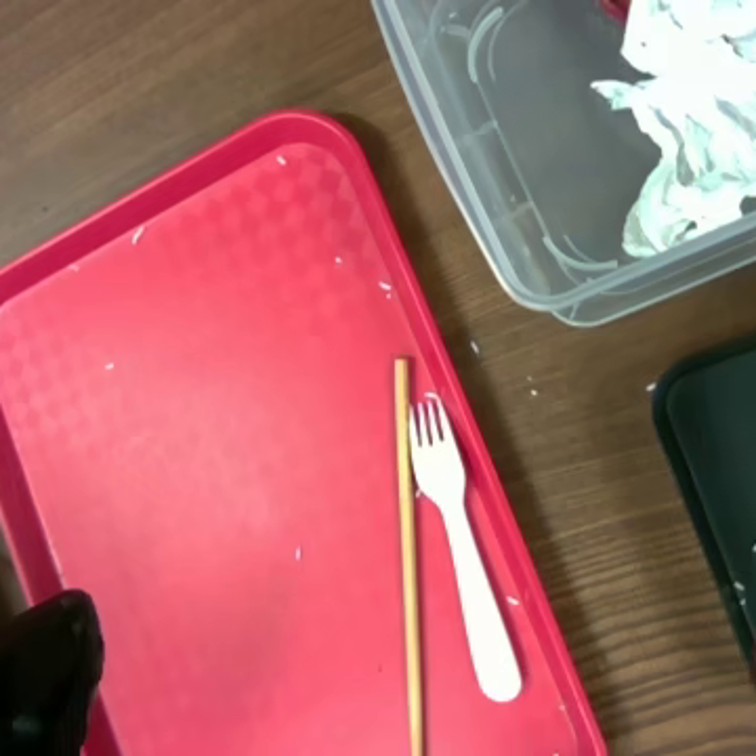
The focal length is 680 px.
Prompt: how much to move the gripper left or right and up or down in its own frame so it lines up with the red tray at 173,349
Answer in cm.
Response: left by 15.1 cm / down by 8.1 cm

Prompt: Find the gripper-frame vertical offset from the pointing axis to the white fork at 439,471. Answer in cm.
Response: down by 12.0 cm

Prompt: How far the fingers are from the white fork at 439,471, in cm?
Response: 25.8 cm

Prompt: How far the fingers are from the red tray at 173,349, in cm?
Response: 34.4 cm

